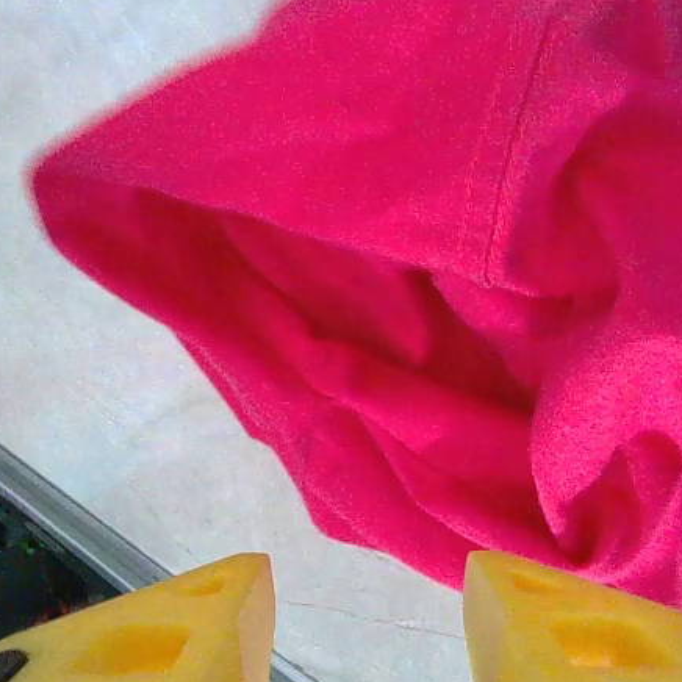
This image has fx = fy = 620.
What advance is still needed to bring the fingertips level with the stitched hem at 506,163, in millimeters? Approx. 64 mm.
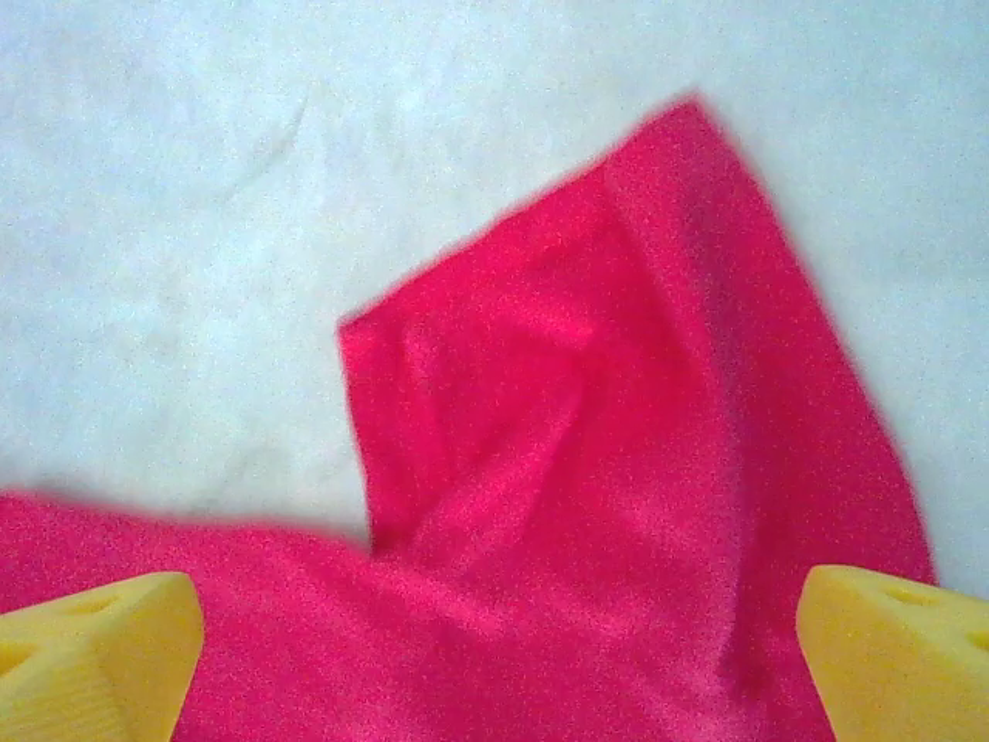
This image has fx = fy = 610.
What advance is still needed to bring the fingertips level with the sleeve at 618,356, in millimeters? Approx. 114 mm.
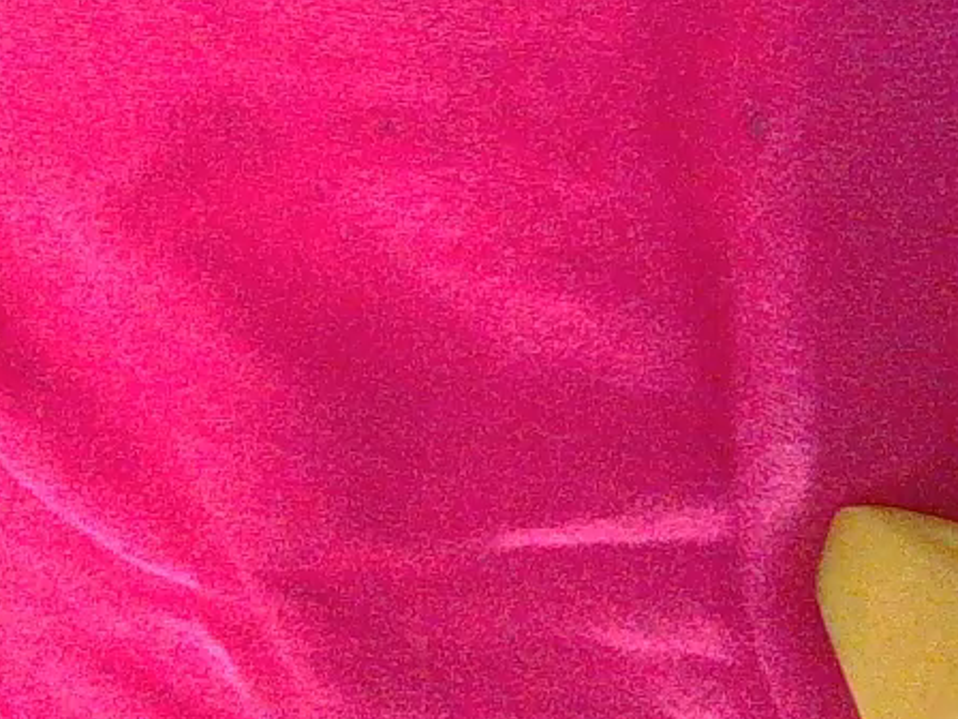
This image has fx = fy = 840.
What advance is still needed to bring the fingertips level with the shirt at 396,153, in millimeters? Approx. 27 mm.
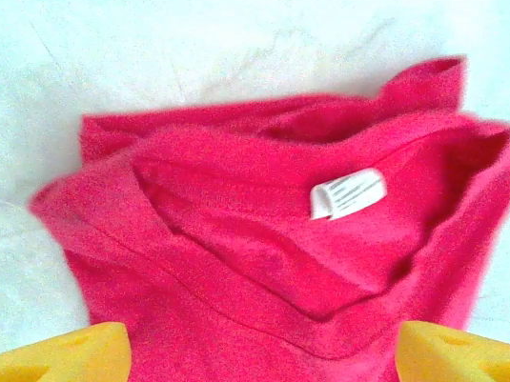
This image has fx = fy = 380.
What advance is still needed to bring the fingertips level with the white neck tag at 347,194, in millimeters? Approx. 65 mm.
